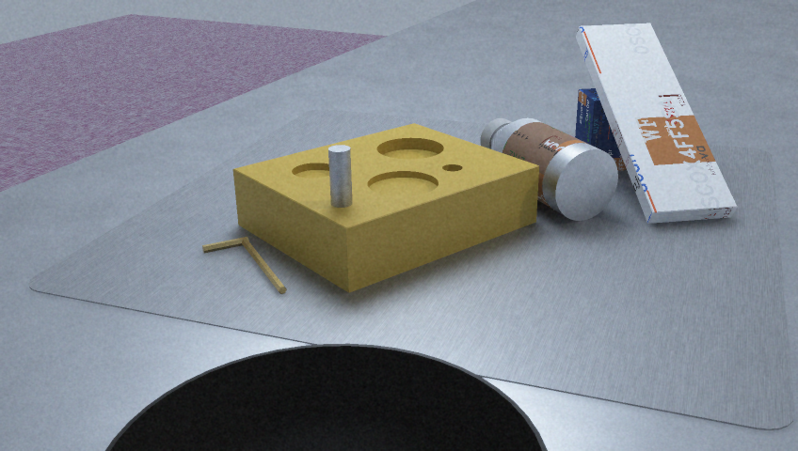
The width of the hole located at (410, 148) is 5 centimeters.
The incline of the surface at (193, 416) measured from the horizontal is 84°.
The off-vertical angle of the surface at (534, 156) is 34°.
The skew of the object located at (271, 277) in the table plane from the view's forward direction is 26°.
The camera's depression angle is 24°.
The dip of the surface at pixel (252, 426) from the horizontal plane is 74°.
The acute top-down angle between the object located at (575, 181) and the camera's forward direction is 24°.
